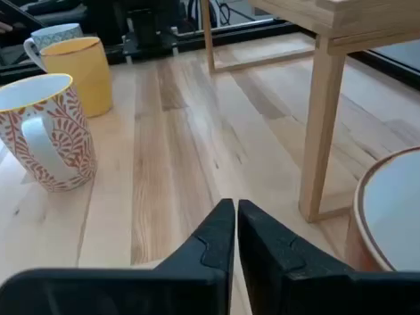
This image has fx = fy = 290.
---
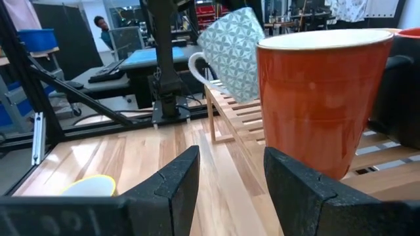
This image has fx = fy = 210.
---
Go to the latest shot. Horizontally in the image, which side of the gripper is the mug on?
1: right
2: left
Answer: 1
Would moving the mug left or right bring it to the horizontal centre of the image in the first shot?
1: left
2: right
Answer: 2
